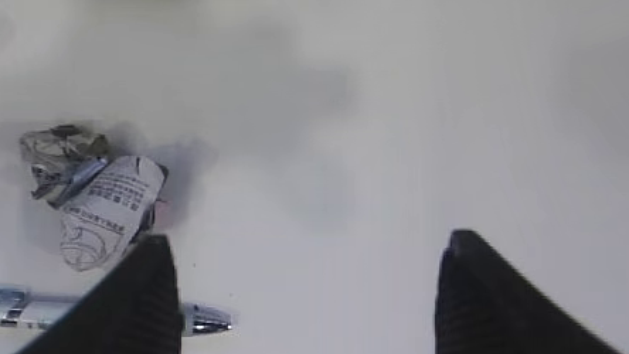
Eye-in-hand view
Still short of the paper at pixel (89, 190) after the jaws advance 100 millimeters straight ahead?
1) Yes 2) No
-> 1)
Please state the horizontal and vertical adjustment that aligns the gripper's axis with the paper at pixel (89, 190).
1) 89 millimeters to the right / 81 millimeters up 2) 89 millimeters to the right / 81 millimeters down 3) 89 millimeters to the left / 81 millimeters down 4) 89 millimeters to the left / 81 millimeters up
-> 3)
